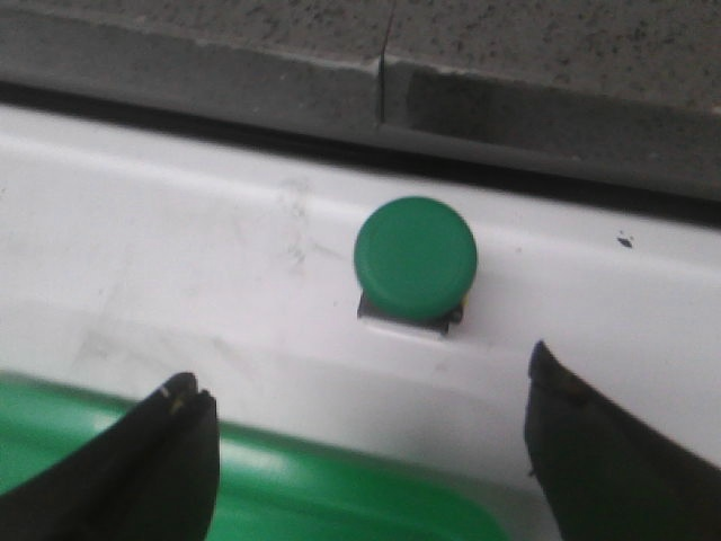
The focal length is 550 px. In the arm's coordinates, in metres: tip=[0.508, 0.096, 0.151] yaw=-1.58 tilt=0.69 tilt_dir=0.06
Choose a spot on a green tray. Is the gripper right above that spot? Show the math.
Green tray: at (288, 489)
Going straight down, the gripper lands at: (387, 428)
Error right in the image ≈ -0.034 m
Error up in the image ≈ -0.020 m
Image right, in the arm's axes = (cos(yaw), sin(yaw)) = (cos(-1.58), sin(-1.58)) = (-0.009, -1.000)
Image up, in the arm's axes = (-sin(yaw), cos(yaw)) = (1.000, -0.009)
Move = error right × image right + error up × image up = -0.034 × (-0.009, -1.000) + (-0.020) × (1.000, -0.009) = (-0.020, 0.034) m
Goal = tip + move = (0.508, 0.096) + (-0.020, 0.034) = (0.488, 0.130) m
Distance to move = √((-0.020)² + 0.034²) = 0.039 m
Lined up (within 0.02 m)? 0.039 ≥ 0.02, so no
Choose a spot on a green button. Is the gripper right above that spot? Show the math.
Green button: at (417, 256)
Going straight down, the gripper lands at: (387, 428)
Error right in the image ≈ 0.013 m
Error up in the image ≈ 0.047 m
Image right, in the arm's axes = (cos(yaw), sin(yaw)) = (cos(-1.58), sin(-1.58)) = (-0.009, -1.000)
Image up, in the arm's axes = (-sin(yaw), cos(yaw)) = (1.000, -0.009)
Move = error right × image right + error up × image up = 0.013 × (-0.009, -1.000) + 0.047 × (1.000, -0.009) = (0.047, -0.013) m
Goal = tip + move = (0.508, 0.096) + (0.047, -0.013) = (0.555, 0.083) m
Distance to move = √(0.047² + (-0.013)²) = 0.049 m
Lined up (within 0.02 m)? 0.049 ≥ 0.02, so no
